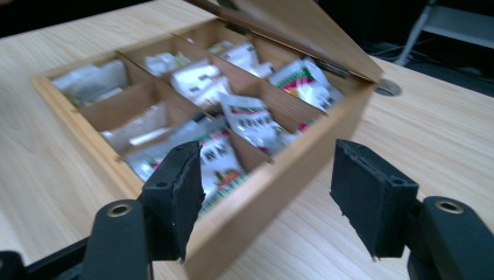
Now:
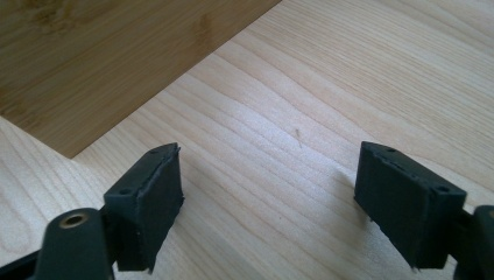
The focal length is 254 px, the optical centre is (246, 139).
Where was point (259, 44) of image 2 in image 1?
[305, 213]
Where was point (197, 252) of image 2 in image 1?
out of view
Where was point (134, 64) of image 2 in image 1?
[243, 241]
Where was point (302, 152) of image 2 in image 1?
out of view
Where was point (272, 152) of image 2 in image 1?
out of view
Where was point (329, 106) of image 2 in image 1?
[355, 264]
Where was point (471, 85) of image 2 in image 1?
hidden
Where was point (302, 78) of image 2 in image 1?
[335, 241]
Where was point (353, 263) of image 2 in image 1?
out of view
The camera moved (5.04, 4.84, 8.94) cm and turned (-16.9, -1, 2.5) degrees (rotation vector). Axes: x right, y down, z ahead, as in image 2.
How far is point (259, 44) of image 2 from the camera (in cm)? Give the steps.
In image 1: (305, 213)
Lens distortion: small
With the camera's turn undone = (305, 213) rotated by (16.9, 1, -2.5) degrees = (309, 134)
Parallax in y = 134 - 44 = 90 px
Pixels from centre = 134 - 139 = -5 px
Depth = (focal length · move down - pixels from centre · move ahead) / parallax = (254 · 4.84 - (-5) · 8.94) / 90 = (1229.36 - (-44.7)) / 90 = 1274.06 / 90 = 14.2 cm
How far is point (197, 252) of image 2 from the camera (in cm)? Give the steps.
In image 1: out of view, so can't triangulate
Estimated depth ≈ 9.4 cm
